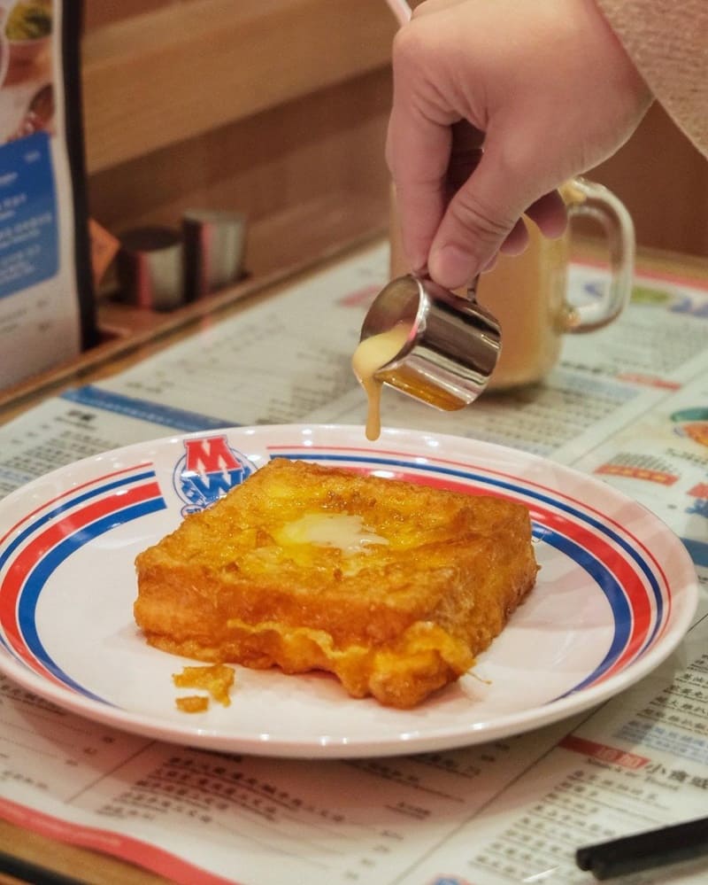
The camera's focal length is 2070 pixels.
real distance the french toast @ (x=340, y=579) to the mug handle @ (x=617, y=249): 13.0 in
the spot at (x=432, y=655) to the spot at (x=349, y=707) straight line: 1.2 in
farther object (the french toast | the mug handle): The mug handle
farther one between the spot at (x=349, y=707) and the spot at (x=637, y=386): The spot at (x=637, y=386)
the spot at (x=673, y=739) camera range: 25.8 in
